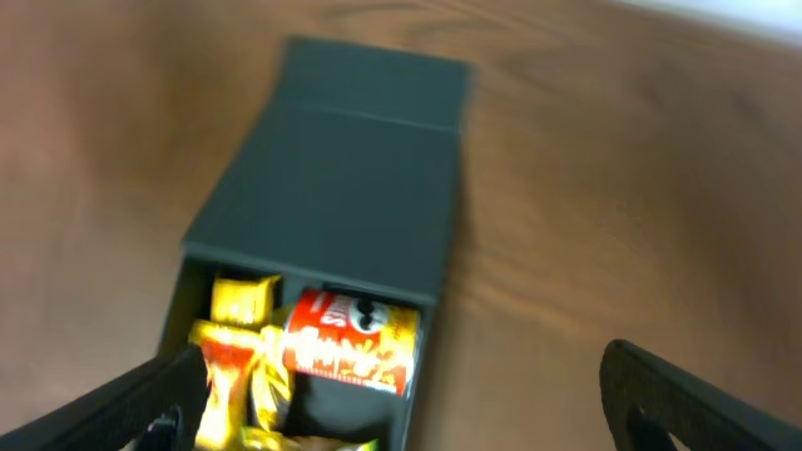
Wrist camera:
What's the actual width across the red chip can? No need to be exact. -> 6cm
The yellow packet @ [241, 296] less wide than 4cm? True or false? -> false
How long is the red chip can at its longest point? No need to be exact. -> 10cm
